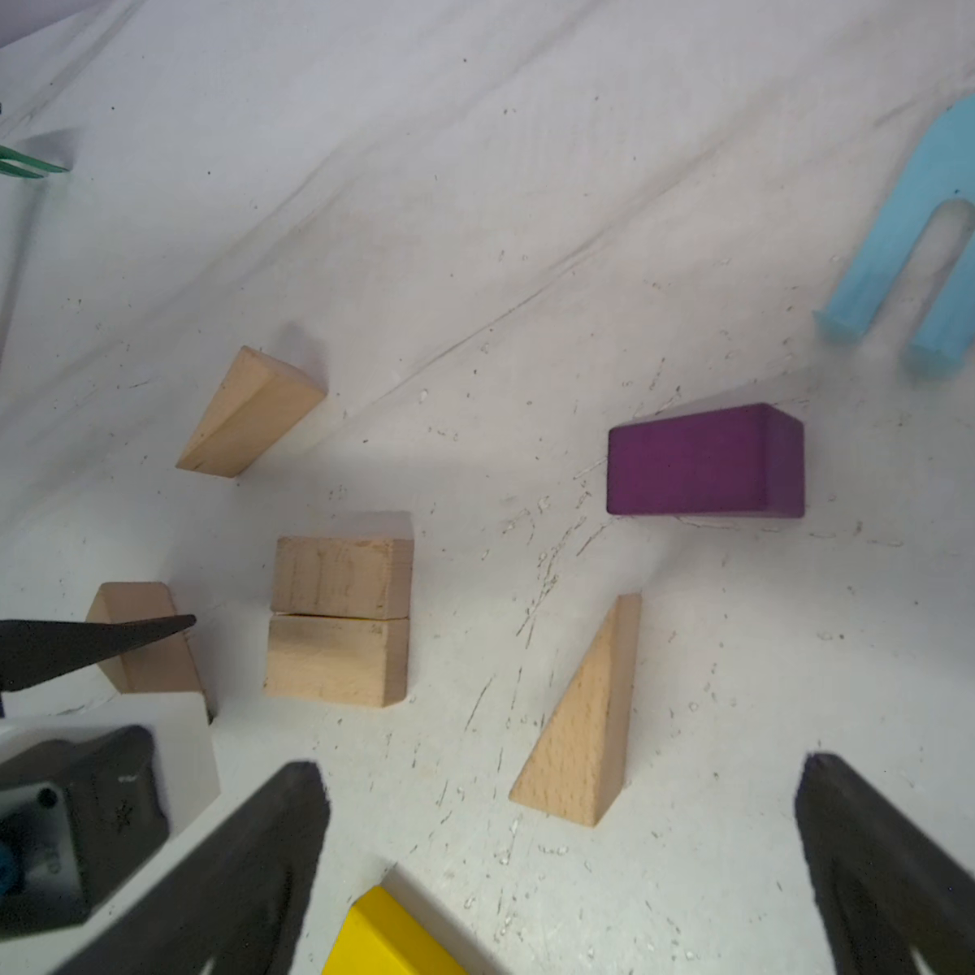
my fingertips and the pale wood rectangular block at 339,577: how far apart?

About 0.151 m

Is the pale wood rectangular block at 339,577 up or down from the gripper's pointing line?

Down

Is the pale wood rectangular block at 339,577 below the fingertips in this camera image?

No

